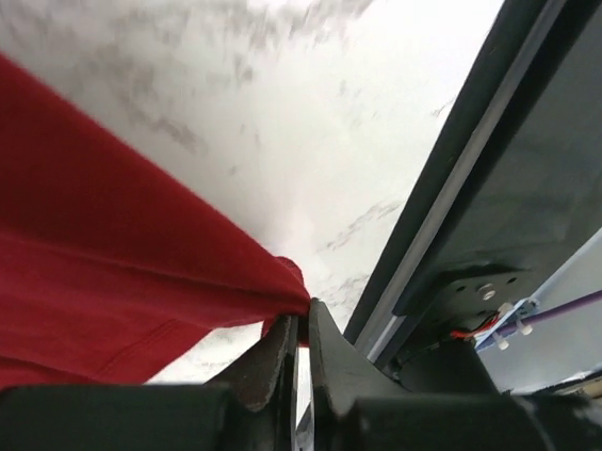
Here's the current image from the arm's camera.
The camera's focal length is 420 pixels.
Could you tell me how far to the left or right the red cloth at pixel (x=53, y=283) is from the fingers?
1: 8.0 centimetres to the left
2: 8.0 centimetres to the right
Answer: 1
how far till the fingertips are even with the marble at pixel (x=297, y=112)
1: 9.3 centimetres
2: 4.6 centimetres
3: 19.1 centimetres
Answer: 2
